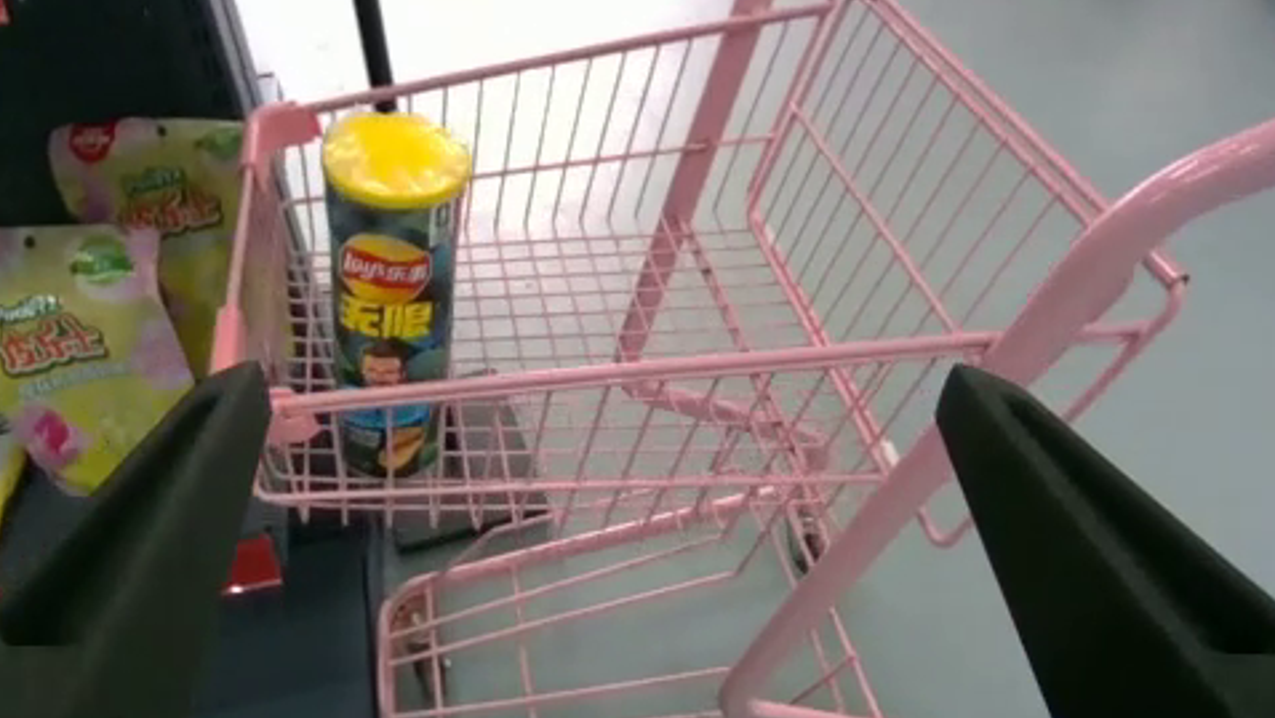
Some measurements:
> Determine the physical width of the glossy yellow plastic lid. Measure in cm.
6.7 cm
